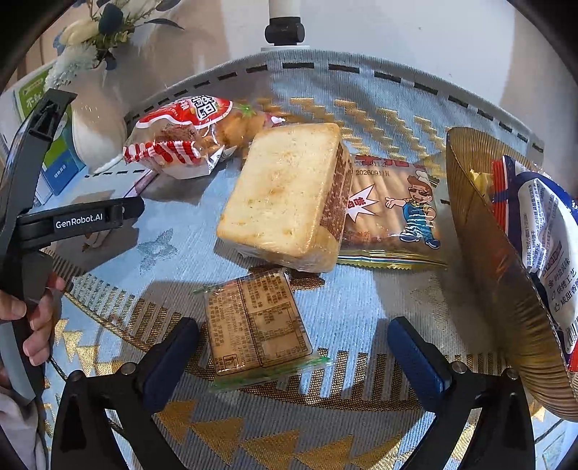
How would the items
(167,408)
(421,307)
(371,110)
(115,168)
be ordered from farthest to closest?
(115,168) → (371,110) → (421,307) → (167,408)

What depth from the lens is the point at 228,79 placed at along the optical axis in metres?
0.164

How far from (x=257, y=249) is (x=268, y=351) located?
0.046 metres

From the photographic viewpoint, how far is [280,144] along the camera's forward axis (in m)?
0.106

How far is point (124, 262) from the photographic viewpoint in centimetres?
13.4

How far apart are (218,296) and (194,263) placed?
0.036 m

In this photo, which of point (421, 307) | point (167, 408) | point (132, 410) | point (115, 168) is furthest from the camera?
point (115, 168)

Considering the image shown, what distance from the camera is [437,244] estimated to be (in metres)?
0.107

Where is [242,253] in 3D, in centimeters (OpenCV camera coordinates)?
(-2.6, 0.0, 11.6)

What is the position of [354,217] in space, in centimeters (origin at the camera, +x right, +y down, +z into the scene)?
(3.5, -2.0, 11.8)

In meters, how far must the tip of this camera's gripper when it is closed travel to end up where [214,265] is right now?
0.056

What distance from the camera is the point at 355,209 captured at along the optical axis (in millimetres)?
118

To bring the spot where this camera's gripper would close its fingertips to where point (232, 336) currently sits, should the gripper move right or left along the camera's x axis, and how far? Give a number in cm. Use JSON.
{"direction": "left", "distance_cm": 2.9}

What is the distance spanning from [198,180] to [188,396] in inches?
6.56

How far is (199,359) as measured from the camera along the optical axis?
0.099m

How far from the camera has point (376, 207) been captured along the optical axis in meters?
0.116

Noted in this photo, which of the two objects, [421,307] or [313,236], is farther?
[421,307]

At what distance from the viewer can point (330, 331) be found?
0.355 ft

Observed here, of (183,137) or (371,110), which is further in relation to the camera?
(371,110)

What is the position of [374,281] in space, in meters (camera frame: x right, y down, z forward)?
(0.050, 0.017, 0.125)

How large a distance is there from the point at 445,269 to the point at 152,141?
0.216 m

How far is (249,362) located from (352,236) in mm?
82

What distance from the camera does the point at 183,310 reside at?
0.114 metres

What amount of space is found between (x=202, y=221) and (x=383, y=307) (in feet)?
0.439

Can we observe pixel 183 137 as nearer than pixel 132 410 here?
No

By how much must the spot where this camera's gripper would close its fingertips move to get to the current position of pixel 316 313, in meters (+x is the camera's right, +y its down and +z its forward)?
(0.013, -0.005, -0.015)

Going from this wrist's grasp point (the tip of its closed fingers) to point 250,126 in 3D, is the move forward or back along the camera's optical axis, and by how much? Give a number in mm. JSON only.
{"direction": "forward", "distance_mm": 28}
